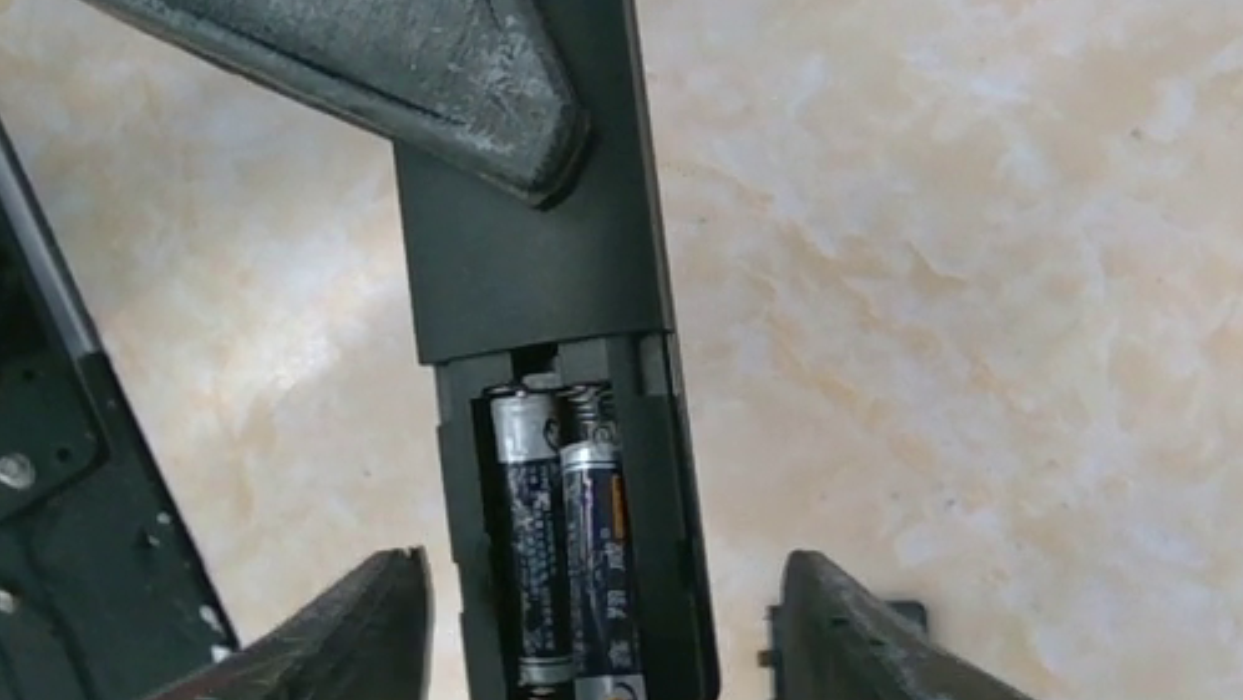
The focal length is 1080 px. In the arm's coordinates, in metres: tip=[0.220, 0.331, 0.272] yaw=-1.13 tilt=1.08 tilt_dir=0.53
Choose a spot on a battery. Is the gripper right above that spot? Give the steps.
Battery: at (594, 489)
Where the gripper would land: (600, 569)
Gap right in the image ≈ -0.001 m
Gap up in the image ≈ 0.012 m
Image right, in the arm's axes = (cos(yaw), sin(yaw)) = (cos(-1.13), sin(-1.13)) = (0.427, -0.904)
Image up, in the arm's axes = (-sin(yaw), cos(yaw)) = (0.904, 0.427)
Move = gap right * image right + gap up * image up = -0.001 * (0.427, -0.904) + 0.012 * (0.904, 0.427) = (0.010, 0.006) m
New position = tip + move = (0.220, 0.331) + (0.010, 0.006) = (0.230, 0.337) m
Length of the move = sqrt(0.010^2 + 0.006^2) = 0.012 m
Lined up (within 0.02 m)? 0.012 < 0.02, so yes
